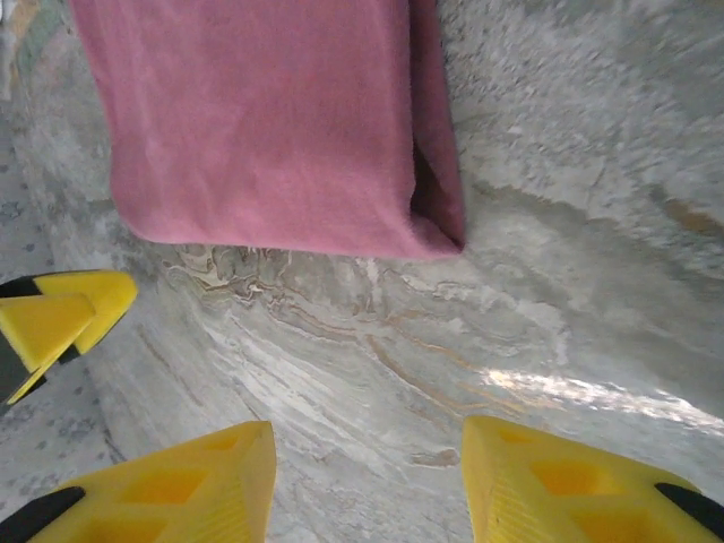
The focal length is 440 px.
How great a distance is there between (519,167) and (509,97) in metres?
0.017

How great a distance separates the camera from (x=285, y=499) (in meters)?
0.261

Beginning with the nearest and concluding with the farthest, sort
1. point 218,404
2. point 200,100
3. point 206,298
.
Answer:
point 200,100
point 206,298
point 218,404

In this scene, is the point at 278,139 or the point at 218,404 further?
the point at 218,404

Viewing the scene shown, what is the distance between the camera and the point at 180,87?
0.622ft

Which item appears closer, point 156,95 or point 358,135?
point 358,135

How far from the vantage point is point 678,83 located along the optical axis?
8.1 cm

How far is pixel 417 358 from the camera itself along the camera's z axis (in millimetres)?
150

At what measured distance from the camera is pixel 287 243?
162 mm

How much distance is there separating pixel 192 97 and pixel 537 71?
0.471 ft

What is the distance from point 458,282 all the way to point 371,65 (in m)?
0.065

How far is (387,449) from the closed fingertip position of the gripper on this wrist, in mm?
91

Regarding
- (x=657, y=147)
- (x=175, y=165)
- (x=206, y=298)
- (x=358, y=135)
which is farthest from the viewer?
(x=206, y=298)

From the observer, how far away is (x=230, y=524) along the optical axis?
0.067m

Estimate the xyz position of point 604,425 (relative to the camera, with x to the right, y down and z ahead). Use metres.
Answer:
(0.060, 0.039, 0.110)

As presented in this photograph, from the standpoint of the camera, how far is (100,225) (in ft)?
1.266

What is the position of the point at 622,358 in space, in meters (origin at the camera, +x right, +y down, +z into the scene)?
(0.060, 0.020, 0.102)

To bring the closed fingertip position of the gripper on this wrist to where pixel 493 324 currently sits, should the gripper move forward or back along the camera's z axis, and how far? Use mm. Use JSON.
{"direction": "forward", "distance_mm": 31}

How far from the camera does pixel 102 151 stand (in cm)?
32.7

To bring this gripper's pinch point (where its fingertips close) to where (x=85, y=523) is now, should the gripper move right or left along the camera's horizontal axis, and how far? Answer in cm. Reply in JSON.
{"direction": "left", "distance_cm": 3.7}

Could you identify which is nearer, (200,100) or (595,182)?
(595,182)

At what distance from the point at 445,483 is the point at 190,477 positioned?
0.112 meters

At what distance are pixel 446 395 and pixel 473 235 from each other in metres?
0.056

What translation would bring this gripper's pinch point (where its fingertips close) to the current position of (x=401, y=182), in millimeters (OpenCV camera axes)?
(9, -58, 21)

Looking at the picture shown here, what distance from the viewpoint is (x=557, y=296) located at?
0.359ft

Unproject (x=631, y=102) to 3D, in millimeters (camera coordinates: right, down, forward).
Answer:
(54, -34, 87)

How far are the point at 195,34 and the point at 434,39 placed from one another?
11.1cm
